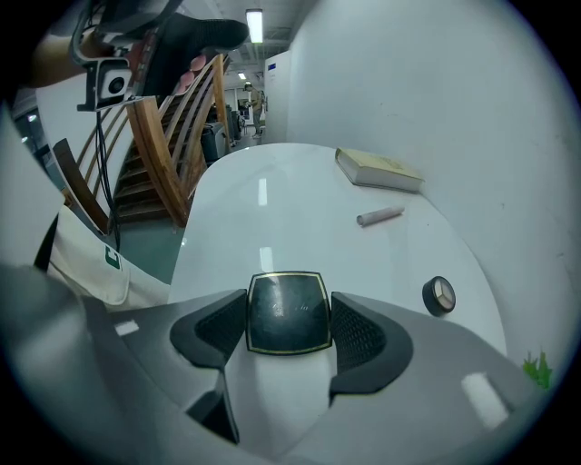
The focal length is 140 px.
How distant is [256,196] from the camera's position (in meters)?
0.240

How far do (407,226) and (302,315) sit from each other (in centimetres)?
24.6

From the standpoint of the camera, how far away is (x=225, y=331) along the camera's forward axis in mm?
62

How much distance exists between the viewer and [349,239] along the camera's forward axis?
7.21 inches

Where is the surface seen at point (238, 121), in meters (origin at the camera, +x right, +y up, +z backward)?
(-1.368, 2.795, -2.900)

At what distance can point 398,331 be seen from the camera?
0.126ft

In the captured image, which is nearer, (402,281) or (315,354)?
(315,354)

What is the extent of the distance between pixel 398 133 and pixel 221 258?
0.600 metres

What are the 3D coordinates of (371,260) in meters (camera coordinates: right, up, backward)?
(0.104, -0.040, -0.161)

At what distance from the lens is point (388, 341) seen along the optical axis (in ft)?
0.117

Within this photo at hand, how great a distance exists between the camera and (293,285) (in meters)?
0.101

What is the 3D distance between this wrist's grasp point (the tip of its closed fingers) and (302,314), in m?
0.024

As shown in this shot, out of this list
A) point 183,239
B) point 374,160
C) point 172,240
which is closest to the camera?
point 183,239

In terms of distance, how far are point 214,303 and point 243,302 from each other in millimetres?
27

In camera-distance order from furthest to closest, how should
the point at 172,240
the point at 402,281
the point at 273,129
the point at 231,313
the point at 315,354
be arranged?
the point at 273,129 → the point at 172,240 → the point at 402,281 → the point at 315,354 → the point at 231,313

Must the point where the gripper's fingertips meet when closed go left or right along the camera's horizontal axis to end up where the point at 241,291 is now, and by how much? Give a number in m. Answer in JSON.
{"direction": "left", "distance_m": 0.028}

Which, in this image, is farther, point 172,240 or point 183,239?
point 172,240

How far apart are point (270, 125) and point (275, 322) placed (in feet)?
12.098

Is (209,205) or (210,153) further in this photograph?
(210,153)

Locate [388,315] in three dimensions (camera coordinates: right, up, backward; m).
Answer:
(0.045, -0.040, -0.049)

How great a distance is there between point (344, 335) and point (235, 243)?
5.96 inches

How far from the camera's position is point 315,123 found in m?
1.047

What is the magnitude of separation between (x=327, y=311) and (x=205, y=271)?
0.442 feet

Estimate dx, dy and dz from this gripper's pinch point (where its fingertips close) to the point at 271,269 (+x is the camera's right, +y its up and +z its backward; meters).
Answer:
(-0.014, 0.008, -0.042)

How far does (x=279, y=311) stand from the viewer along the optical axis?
9.1 centimetres

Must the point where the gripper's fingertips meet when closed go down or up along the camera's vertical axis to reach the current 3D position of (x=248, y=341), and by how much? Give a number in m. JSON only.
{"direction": "down", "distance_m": 0.026}

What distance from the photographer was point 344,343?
0.064m
